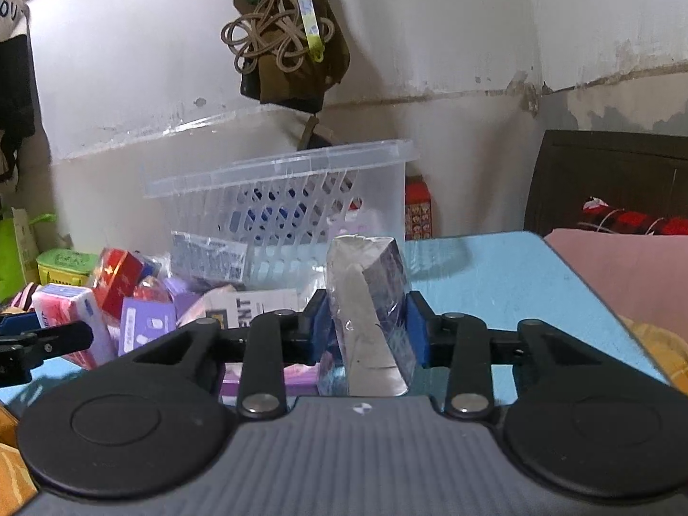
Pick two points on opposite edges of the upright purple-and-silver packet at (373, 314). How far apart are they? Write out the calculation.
True size ≈ 2.6 cm
Endpoints: (333, 319), (401, 312)
Size in the image = √((401 - 333)² + (319 - 312)²) = 68 px
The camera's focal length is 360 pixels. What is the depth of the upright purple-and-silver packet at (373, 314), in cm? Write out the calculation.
Depth = focal length · true size / size in the image = 360 · 2.6 / 68 = 13.8 cm
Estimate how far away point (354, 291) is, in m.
0.130
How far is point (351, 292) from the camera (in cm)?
13.0
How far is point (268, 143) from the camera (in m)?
1.034
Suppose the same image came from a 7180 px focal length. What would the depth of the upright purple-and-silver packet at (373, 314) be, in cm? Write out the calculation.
Depth = focal length · true size / size in the image = 7180 · 2.6 / 68 = 274.5 cm
